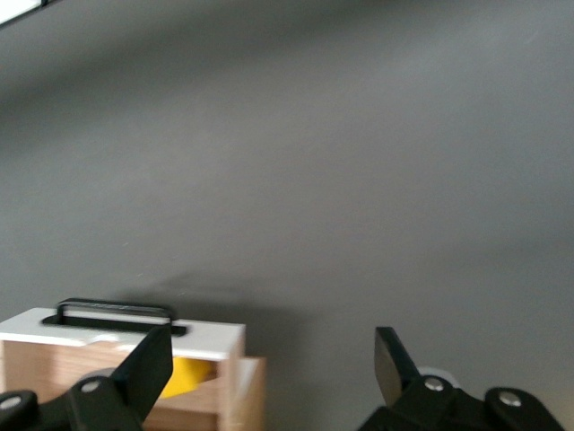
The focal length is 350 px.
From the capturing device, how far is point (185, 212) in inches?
22.69

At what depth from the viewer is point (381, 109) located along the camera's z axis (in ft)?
1.712

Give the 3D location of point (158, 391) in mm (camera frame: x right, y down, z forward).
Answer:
(-52, 69, 137)

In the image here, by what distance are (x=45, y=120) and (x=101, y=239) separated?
0.217m

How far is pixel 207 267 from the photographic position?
587mm

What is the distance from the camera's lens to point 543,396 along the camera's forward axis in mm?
563

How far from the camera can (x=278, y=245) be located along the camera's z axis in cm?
56.9

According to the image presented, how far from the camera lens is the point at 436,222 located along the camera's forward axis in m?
0.538

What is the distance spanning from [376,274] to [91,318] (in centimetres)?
42.0

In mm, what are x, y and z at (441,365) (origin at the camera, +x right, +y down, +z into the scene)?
(253, 247, 572)

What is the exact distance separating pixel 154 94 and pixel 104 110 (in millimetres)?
90

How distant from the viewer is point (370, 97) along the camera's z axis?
521 millimetres

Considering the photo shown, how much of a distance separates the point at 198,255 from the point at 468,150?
458 mm

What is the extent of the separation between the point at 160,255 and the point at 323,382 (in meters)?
0.355

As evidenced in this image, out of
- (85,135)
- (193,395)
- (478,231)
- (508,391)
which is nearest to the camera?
(508,391)

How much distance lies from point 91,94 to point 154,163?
0.498ft

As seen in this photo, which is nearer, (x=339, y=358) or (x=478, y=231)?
(x=478, y=231)

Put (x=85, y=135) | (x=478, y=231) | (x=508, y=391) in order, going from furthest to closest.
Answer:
(x=85, y=135) > (x=478, y=231) > (x=508, y=391)

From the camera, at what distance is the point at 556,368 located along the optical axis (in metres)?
0.554

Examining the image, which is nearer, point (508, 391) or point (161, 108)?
point (508, 391)

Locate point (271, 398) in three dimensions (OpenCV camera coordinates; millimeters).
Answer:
(-32, 321, 611)

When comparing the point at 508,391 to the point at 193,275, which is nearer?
the point at 508,391

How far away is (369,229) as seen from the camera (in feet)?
1.805
